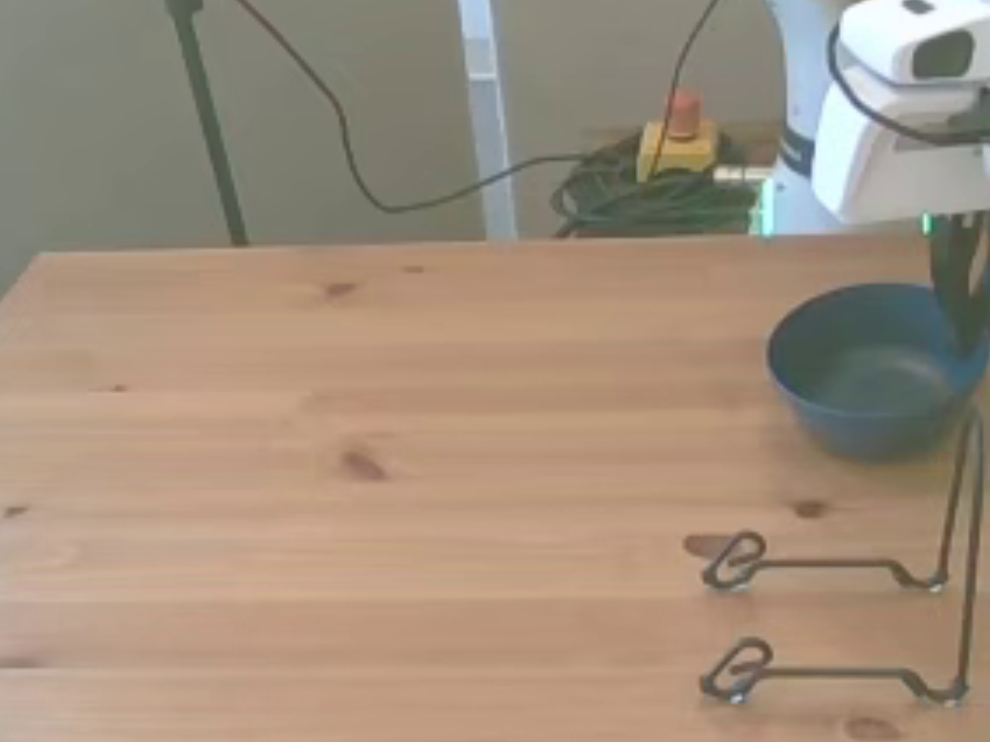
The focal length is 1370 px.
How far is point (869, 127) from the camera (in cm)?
66.9
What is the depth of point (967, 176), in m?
0.708
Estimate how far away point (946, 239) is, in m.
0.751
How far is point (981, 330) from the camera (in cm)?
77.4
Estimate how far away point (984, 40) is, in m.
0.652
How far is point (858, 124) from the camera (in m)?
0.670
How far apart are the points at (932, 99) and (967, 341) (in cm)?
16.2
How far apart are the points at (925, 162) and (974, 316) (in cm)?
11.1
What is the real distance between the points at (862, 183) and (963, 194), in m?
0.061
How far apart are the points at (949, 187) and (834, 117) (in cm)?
7.2
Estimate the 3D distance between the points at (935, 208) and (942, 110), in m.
0.057
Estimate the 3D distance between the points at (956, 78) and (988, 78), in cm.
1.6
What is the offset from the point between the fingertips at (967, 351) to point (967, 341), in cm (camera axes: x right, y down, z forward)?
-0.4, -0.6, -1.8
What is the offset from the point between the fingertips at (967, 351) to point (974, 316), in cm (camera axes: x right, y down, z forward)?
-0.2, -2.0, -2.5
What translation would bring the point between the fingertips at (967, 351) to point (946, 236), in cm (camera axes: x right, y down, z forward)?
-2.1, -6.4, -4.0
